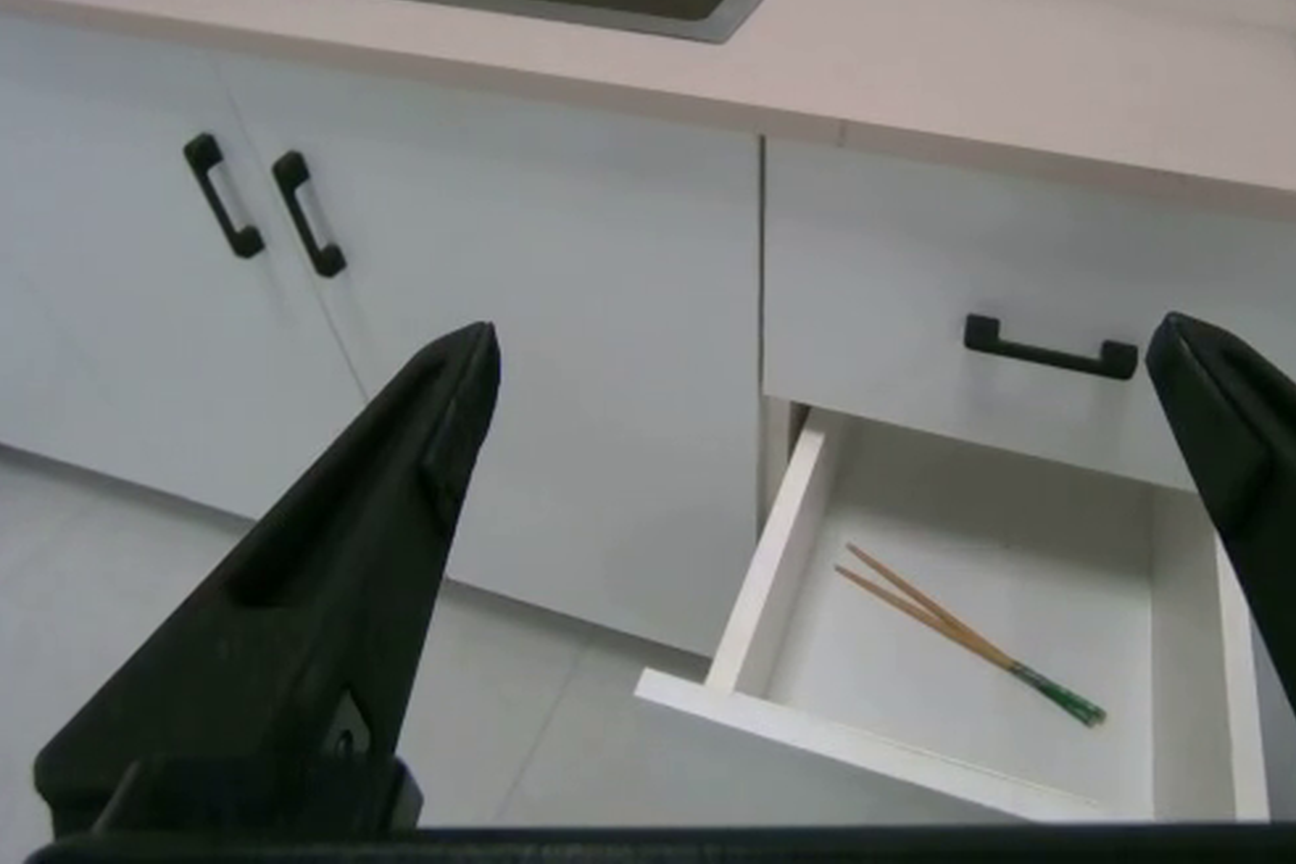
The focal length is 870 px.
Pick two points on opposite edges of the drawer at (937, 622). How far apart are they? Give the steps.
Real size: about 32.5 cm
Opposite edges: (742, 594), (1251, 667)
Apparent size = sqrt((1251 - 742)^2 + (667 - 594)^2) = 514 px
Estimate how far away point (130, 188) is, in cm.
69.4
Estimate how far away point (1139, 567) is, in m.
0.743
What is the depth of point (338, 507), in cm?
9.3
